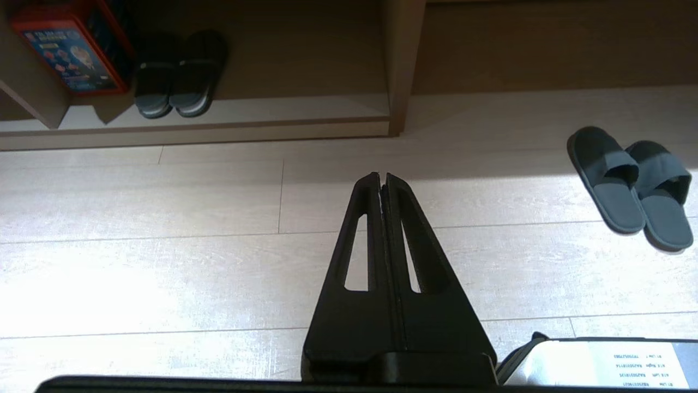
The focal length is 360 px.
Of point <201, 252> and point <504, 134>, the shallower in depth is point <201, 252>.
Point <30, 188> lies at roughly 32.9 in from the camera.
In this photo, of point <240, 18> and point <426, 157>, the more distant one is point <240, 18>.
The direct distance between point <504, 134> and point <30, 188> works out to 45.4 in.
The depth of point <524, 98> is 36.7 in.
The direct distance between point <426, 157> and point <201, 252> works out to 21.8 in.
